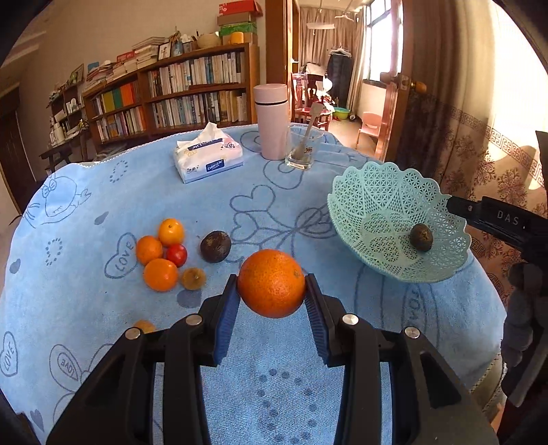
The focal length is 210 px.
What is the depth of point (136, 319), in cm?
18.2
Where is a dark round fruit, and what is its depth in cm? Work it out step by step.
Position in the image: (215, 246)
Edge pixels: (215, 230), (215, 262)
Span in the image = 262 − 230 = 32 px
Real span ≈ 3.8 cm
Distance from the camera = focal length × real span / span in the image = 210 × 3.8 / 32 = 24.9 cm
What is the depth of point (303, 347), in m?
0.17
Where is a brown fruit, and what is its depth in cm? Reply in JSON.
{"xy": [192, 277], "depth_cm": 20.8}
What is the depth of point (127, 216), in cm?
29.6
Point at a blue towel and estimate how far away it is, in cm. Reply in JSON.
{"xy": [96, 291], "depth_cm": 19.7}
